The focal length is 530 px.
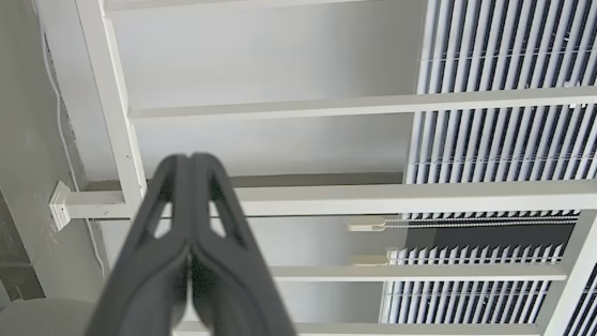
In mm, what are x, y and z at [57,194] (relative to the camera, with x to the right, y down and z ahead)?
(-463, 54, 945)

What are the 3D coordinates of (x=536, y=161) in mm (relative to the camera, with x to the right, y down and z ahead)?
(410, -15, 1036)

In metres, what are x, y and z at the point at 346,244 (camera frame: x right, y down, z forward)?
(0.102, 0.174, 1.266)

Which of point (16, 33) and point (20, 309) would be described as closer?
point (20, 309)

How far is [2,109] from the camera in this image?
2.420 ft

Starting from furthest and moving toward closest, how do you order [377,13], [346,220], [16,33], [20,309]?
[346,220]
[377,13]
[16,33]
[20,309]

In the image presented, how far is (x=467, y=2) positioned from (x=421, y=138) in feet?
0.798

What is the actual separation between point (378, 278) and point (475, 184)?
26.5 cm

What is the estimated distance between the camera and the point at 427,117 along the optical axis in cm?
96.4

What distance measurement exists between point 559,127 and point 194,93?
2.187 ft

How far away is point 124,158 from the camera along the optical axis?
0.872 m

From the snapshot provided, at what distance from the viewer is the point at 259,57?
1.066 meters

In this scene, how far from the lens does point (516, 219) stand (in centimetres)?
113.8

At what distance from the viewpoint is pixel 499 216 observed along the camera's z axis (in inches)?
44.62

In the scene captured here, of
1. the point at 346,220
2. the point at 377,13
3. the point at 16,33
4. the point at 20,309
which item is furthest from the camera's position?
the point at 346,220

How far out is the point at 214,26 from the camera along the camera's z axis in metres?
1.006

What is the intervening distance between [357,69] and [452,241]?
398 mm

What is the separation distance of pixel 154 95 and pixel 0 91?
0.387 meters

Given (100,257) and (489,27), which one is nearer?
(489,27)

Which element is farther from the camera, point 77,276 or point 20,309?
point 77,276

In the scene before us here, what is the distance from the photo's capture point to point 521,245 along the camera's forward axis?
117.5 cm

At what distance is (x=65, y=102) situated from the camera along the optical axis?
1033mm

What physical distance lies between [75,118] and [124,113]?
0.305 meters
